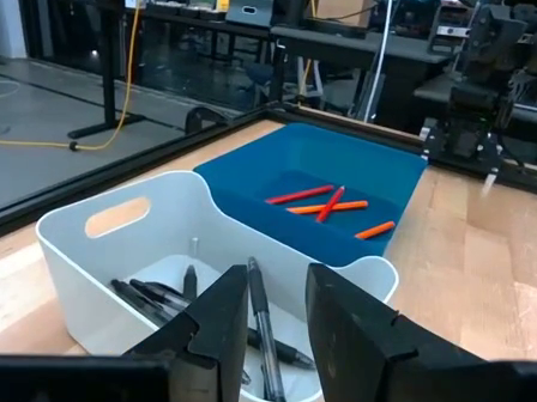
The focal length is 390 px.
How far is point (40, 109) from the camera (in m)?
3.237
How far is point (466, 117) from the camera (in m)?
0.626
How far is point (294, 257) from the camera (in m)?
0.285
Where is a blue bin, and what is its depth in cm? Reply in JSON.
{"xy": [305, 157], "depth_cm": 56.0}
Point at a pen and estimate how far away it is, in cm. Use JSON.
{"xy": [272, 378], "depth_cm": 24.1}
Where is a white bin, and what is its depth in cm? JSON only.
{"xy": [145, 251], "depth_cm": 31.9}
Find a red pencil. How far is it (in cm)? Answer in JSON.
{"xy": [339, 193], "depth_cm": 48.3}
